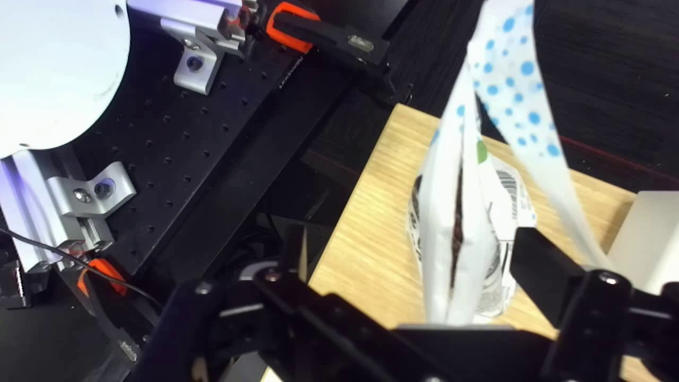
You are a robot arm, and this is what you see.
Tell me how much more distant the point at <208, 59> is than the point at <523, 84>.
Around 18.5 cm
How far off is the point at <254, 41> from whoever took this picture?
Around 30.7 cm
Tell me the distance from the camera to the point at <443, 145>.
Around 14.4 cm
Estimate the camera's range to the point at <530, 249>.
Around 14.7 cm
From where this photo was taken, how far away is the point at <240, 223>?
Around 30.7 cm
Estimate how far from the lens the point at <33, 201> is.
Around 29.3 cm
How far is the point at <443, 145> to the point at <33, 201>?
Around 30.8 cm
